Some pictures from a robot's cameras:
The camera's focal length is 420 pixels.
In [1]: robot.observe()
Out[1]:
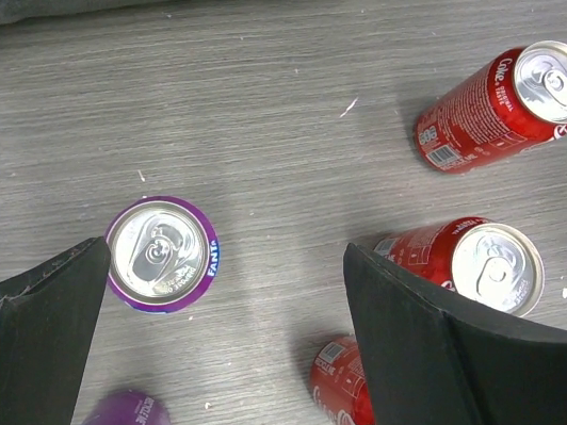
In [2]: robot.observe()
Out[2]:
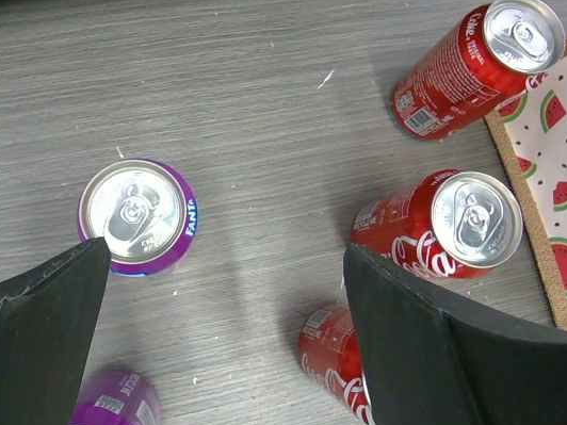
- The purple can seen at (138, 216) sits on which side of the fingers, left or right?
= left
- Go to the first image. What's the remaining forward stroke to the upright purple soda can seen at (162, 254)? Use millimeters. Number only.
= 34
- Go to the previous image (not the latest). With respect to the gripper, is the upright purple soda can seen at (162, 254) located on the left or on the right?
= left
